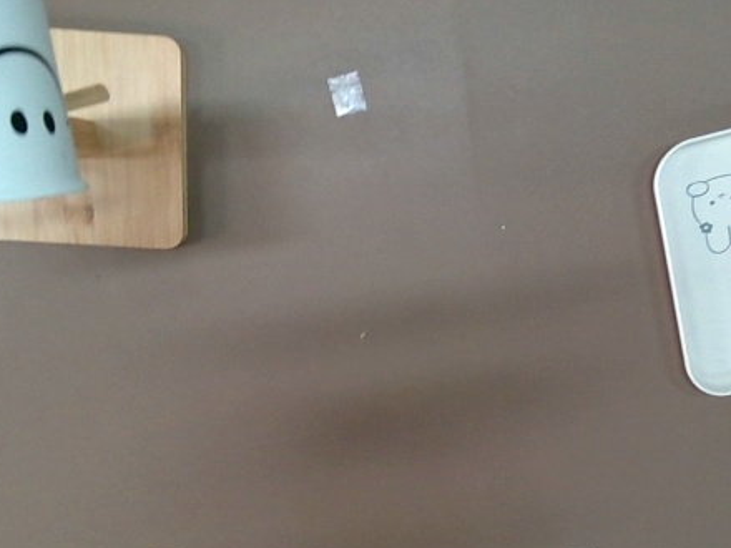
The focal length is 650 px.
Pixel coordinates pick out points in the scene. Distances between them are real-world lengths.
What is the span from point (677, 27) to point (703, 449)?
13.87 inches

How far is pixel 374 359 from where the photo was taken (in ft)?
1.771

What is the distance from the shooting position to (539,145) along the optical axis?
1.673ft

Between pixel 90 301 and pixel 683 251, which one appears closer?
pixel 683 251

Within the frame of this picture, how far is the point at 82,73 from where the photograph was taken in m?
0.514

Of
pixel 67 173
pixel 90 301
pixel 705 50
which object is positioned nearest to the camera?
pixel 67 173

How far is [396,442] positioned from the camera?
21.59 inches

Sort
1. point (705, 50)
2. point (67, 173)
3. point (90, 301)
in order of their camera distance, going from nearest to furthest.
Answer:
point (67, 173) → point (705, 50) → point (90, 301)

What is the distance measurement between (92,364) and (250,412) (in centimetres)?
13.7

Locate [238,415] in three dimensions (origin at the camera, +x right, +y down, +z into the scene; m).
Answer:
(-0.108, 0.122, 0.553)

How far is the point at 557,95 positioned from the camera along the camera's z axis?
504 mm

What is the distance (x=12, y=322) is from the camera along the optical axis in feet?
1.812

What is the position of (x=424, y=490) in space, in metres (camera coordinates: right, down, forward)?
(0.052, 0.191, 0.553)

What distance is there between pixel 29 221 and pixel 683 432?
0.571 meters

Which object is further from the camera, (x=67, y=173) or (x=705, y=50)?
(x=705, y=50)

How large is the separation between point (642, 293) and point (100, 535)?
51.7 cm

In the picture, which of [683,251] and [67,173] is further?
[683,251]

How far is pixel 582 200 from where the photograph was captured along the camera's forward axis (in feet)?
1.684

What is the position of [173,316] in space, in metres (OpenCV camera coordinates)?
(-0.157, 0.036, 0.544)

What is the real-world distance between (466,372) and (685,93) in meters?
0.284

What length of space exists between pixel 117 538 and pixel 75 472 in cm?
7.0

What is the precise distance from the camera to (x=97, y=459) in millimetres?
565

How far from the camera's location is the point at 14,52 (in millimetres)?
265
